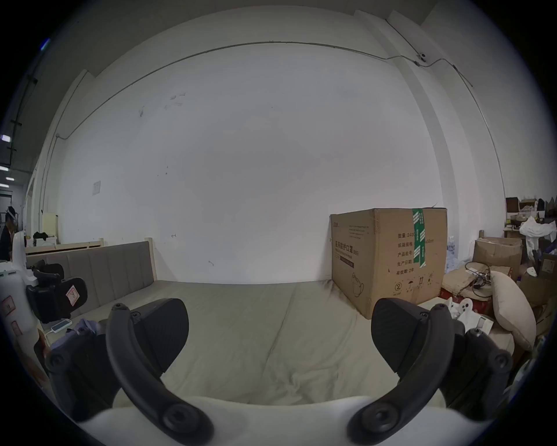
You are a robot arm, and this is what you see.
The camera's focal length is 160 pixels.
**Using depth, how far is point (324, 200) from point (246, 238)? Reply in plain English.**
Just about 64.8 centimetres.

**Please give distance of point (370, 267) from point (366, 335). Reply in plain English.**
Close to 29.1 centimetres.

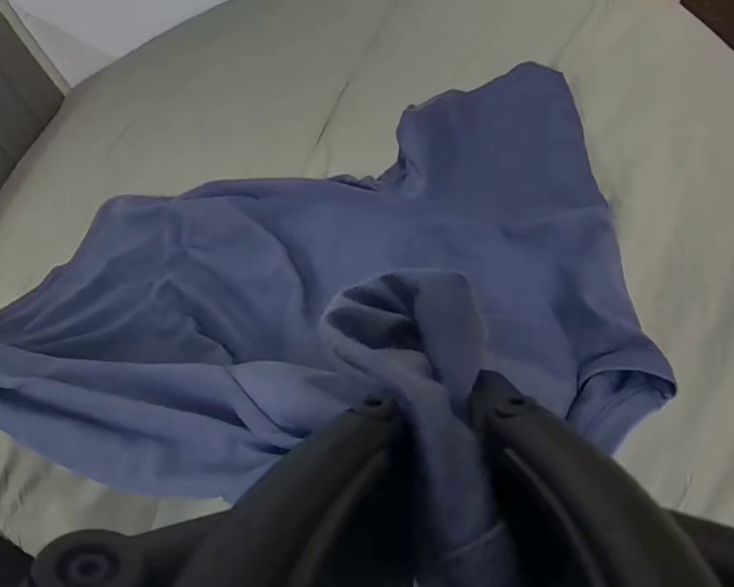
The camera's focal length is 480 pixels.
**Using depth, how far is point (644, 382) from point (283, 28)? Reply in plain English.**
Just about 78.3 centimetres.

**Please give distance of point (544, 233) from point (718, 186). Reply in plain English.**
Close to 14.4 centimetres.

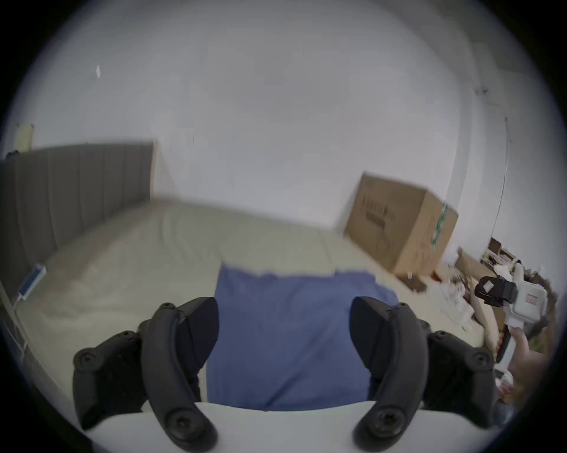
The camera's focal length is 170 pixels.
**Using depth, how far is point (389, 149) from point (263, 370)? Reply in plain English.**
Just about 160.1 centimetres.

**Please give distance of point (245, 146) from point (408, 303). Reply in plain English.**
Close to 124.6 centimetres.

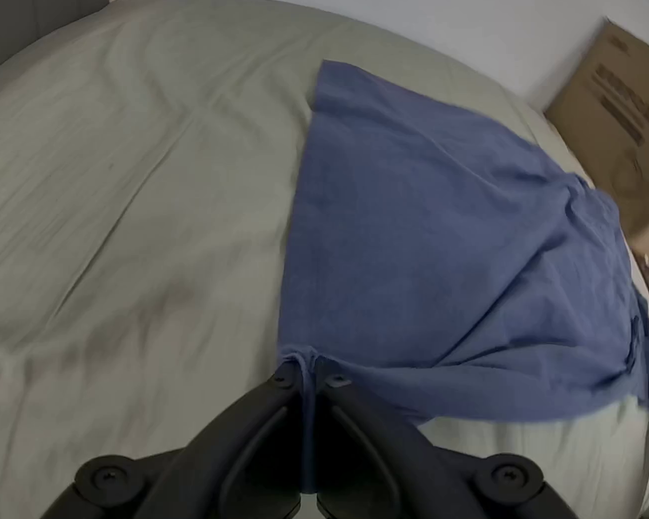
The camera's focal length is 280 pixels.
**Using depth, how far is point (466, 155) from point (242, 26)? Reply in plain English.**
Just about 41.7 centimetres.

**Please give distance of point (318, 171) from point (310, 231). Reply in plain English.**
Close to 5.6 centimetres.

